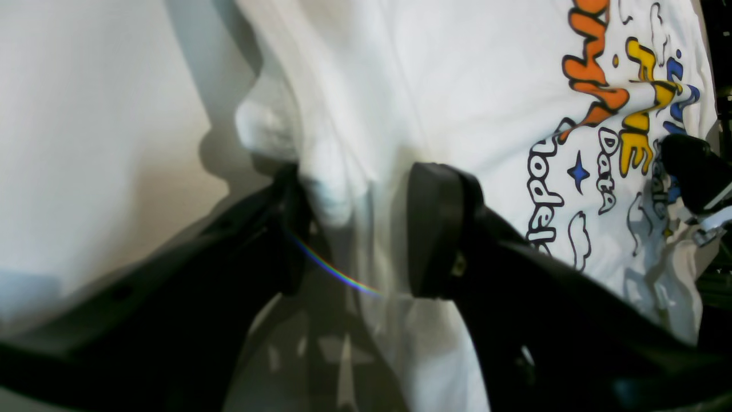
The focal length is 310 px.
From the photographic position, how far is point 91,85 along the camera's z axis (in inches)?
3.81

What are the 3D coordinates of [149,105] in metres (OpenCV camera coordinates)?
(-0.075, -0.035, 0.104)

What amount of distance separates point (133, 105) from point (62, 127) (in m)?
0.020

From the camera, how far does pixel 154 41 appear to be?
0.104 m

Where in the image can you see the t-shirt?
[328, 189]

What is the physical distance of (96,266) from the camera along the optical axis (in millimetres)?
99

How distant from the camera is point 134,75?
102 mm

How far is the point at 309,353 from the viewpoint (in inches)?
5.12

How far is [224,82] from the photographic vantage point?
0.113 m

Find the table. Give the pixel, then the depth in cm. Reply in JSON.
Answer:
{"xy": [86, 142], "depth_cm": 9.7}

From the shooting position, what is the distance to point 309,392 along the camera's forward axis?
0.132 meters

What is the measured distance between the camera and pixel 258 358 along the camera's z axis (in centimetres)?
12.2

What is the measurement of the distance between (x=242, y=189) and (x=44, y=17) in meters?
0.076

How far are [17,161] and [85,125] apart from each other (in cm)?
2.1

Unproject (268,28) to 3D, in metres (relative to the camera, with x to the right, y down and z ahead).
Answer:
(-0.033, -0.058, 0.098)

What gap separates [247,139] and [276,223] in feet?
0.141
